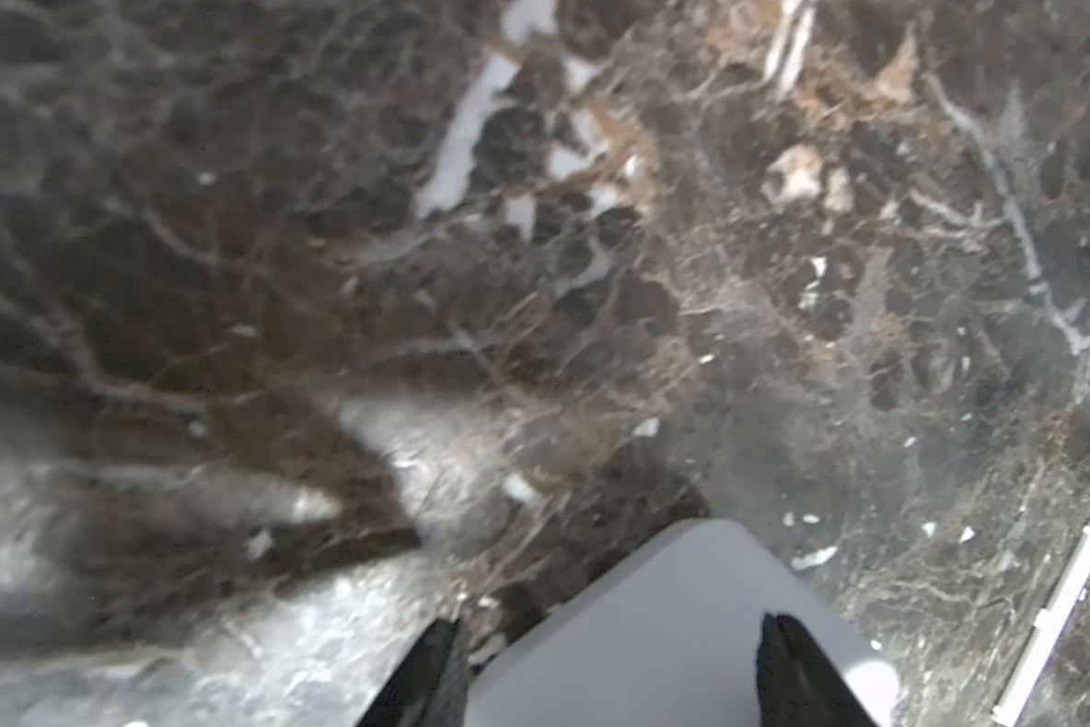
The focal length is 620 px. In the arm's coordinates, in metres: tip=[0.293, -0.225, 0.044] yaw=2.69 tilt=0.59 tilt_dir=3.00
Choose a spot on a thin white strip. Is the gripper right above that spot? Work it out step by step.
Thin white strip: at (1088, 552)
Spot straight below the gripper: (521, 535)
Error right in the image ≈ 0.278 m
Error up in the image ≈ -0.117 m
Image right, in the arm's axes = (cos(yaw), sin(yaw)) = (cos(2.69), sin(2.69)) = (-0.900, 0.436)
Image up, in the arm's axes = (-sin(yaw), cos(yaw)) = (-0.436, -0.900)
Move = error right × image right + error up × image up = 0.278 × (-0.900, 0.436) + (-0.117) × (-0.436, -0.900) = (-0.199, 0.227) m
New position = tip + move = (0.293, -0.225) + (-0.199, 0.227) = (0.094, 0.002) m
Distance to move = √((-0.199)² + 0.227²) = 0.302 m
Lined up (within 0.02 m)? 0.302 ≥ 0.02, so no
